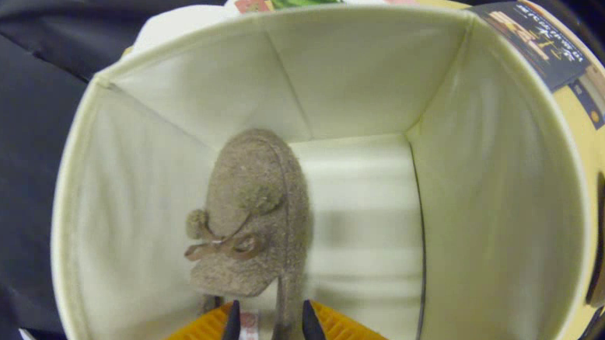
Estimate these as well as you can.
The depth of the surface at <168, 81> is 12 cm.
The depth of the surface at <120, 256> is 10 cm.
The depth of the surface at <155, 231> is 14 cm.
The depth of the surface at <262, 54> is 11 cm.
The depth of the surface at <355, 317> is 18 cm.
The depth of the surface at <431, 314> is 15 cm.
